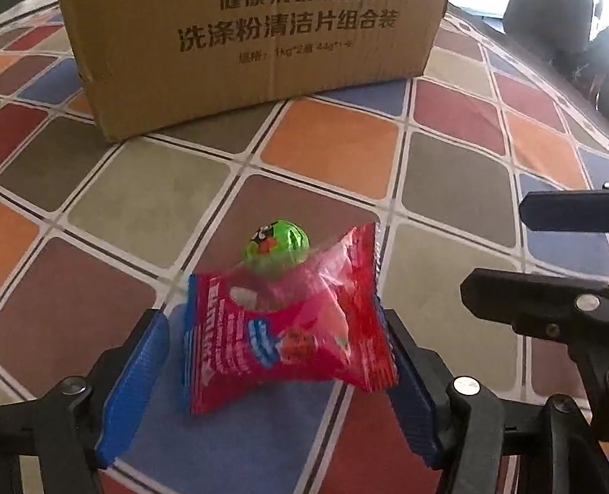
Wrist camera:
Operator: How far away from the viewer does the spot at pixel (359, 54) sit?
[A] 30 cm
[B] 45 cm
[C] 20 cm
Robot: [C] 20 cm
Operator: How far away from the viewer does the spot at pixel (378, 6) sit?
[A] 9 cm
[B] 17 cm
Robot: [B] 17 cm
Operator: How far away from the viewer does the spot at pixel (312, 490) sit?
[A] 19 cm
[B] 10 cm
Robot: [B] 10 cm
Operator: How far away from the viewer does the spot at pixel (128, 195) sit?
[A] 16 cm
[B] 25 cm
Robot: [A] 16 cm
